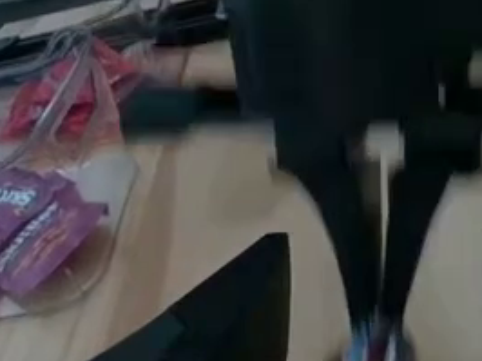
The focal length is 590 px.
### What's your best estimate of how long the purple packet seen at (38, 251) is? (in inches) Roughly is fine.
About 3 inches.

